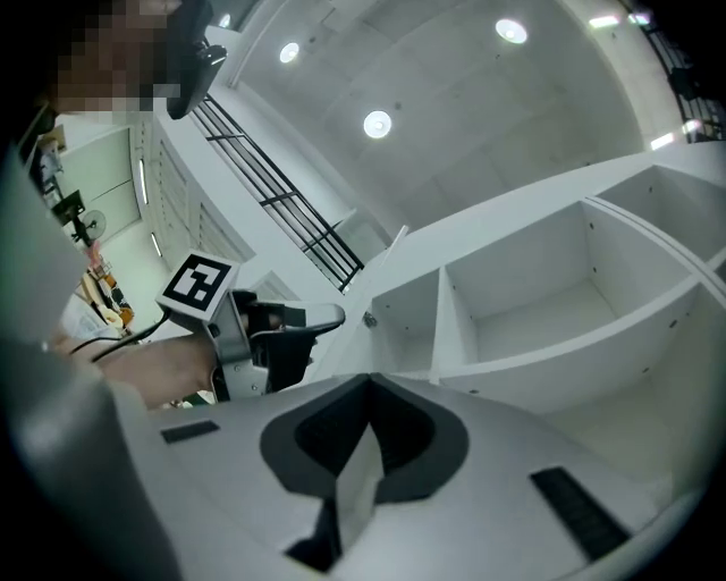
- what is distance of the spot at pixel (396,187) to the camera
I need it in centimetres. Roughly is fine. Leave out the unit.
= 406
- what is distance of the spot at pixel (412,158) to the camera
I need it in centimetres. Roughly is fine. Leave out the unit.
= 347
- what is distance of the spot at pixel (427,134) to the camera
I need it in centimetres. Roughly is fine. Leave out the unit.
= 300
- what is distance of the spot at pixel (261,348) to the camera
I need it in centimetres. Roughly is fine. Leave out the unit.
= 15
- what is distance of the spot at pixel (452,264) to the camera
I need it in centimetres. Roughly is fine. Leave out the unit.
= 43
